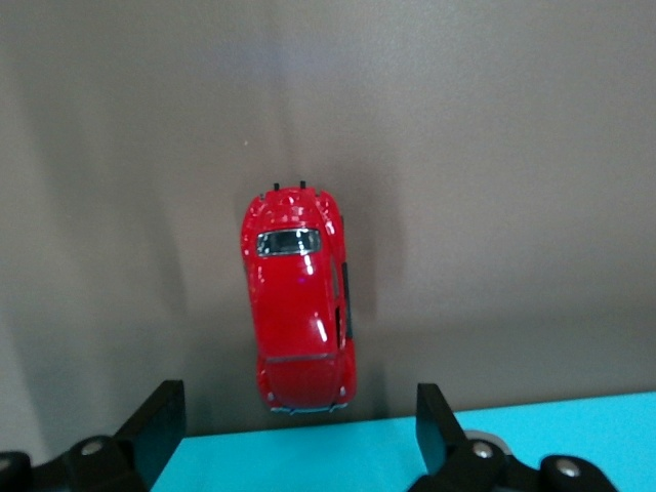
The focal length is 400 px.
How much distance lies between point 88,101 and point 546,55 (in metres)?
0.185

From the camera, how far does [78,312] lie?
17.5 centimetres

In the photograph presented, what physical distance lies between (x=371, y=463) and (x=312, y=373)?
2.06 inches

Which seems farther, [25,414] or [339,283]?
[25,414]

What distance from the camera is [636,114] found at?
163 mm

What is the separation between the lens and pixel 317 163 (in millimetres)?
165

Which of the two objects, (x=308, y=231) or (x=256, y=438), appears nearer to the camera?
(x=308, y=231)

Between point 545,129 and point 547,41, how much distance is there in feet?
0.113

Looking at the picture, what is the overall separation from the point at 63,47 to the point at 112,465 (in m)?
0.151

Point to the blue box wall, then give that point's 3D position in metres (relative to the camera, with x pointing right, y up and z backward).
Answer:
[410, 462], at (0.033, -0.089, -0.163)

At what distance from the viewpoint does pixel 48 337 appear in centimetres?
17.7

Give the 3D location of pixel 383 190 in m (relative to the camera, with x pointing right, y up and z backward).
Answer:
(0.022, 0.024, -0.168)

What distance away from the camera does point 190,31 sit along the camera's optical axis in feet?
0.500

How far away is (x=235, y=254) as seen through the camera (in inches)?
6.72

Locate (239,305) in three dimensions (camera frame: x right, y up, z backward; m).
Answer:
(-0.040, -0.026, -0.175)

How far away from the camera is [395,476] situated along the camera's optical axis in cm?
15.8

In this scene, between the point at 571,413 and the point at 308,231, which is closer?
the point at 308,231

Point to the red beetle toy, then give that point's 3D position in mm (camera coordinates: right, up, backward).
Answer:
[299, 313], at (-11, -23, -141)

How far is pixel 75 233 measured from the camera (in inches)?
6.59
